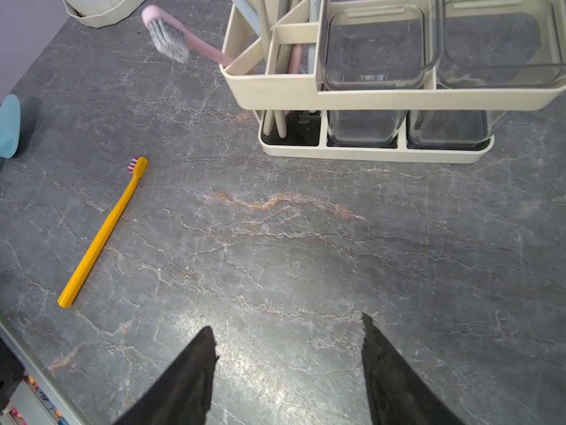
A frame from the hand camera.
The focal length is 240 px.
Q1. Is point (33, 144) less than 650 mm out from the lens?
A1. yes

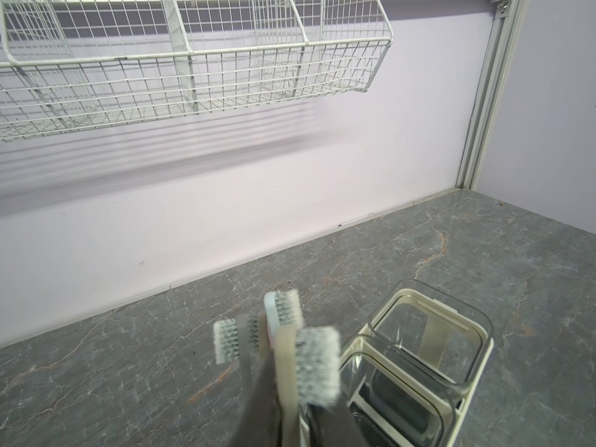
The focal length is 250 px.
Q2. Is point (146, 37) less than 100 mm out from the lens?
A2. no

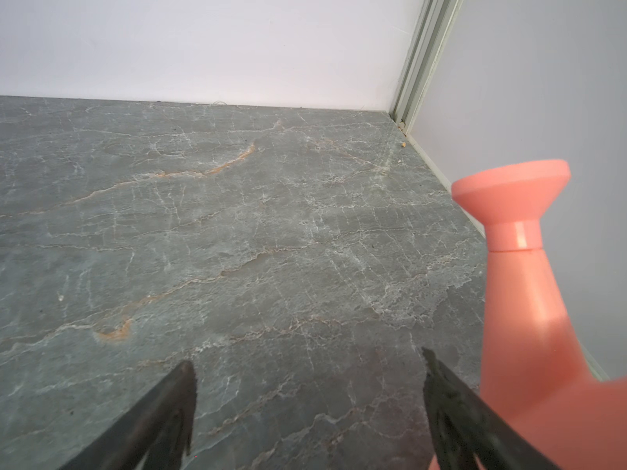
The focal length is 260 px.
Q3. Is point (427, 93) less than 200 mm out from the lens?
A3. no

